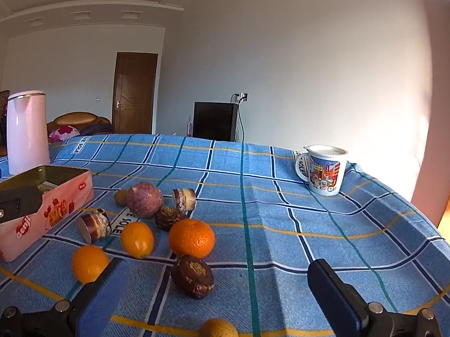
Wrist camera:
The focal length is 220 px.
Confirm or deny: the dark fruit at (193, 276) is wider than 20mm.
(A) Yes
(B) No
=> (A) Yes
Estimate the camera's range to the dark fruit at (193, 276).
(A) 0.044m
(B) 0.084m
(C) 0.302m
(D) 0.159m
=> (D) 0.159m
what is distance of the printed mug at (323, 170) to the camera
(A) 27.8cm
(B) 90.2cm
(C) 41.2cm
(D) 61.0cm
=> (C) 41.2cm
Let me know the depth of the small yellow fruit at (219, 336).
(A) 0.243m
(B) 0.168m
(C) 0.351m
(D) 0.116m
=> (D) 0.116m
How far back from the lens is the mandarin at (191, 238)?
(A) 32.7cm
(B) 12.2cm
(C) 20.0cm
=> (C) 20.0cm
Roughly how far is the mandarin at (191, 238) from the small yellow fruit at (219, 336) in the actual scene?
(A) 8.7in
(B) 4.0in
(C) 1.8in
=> (B) 4.0in
